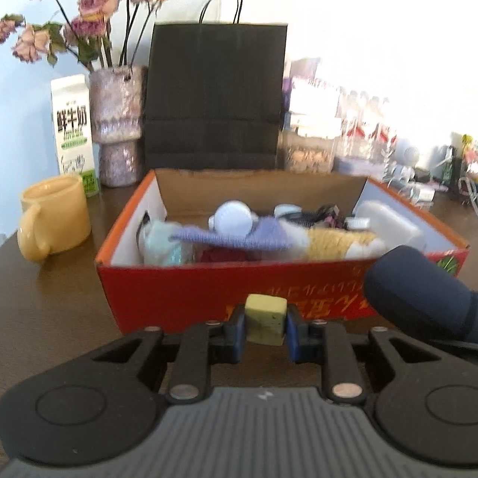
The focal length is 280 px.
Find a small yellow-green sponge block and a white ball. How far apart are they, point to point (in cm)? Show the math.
Small yellow-green sponge block: pixel (266, 319), depth ≈ 12.6 cm
White ball: pixel (233, 217), depth ≈ 28.8 cm
Difference in the image plane ≈ 7.1 cm
Depth difference = 28.8 - 12.6 = 16.2 cm
Straight-line distance = sqrt(difference in the image plane^2 + depth difference^2) = sqrt(7.1^2 + 16.2^2) = 17.7 cm
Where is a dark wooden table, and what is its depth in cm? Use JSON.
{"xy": [44, 310], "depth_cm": 20.4}
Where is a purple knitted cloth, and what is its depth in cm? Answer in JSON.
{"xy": [239, 241], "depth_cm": 21.7}
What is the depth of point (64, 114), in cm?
35.4
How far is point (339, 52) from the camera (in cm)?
53.7
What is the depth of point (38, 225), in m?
0.25
